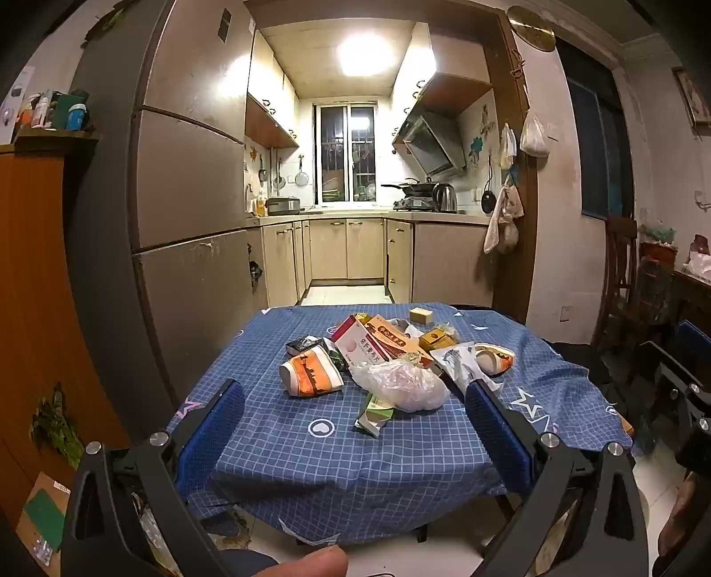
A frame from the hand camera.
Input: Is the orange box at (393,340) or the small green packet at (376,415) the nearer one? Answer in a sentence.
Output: That would be the small green packet.
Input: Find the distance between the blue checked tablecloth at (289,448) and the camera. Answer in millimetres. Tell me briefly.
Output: 302 mm from the camera.
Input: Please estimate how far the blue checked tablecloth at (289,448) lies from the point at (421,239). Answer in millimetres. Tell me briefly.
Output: Around 1268 mm.
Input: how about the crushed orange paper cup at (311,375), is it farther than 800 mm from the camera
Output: No.
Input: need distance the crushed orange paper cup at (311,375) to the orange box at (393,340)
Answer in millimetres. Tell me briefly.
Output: Close to 156 mm.
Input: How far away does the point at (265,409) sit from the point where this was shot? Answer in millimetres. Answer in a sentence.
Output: It's about 372 mm away.
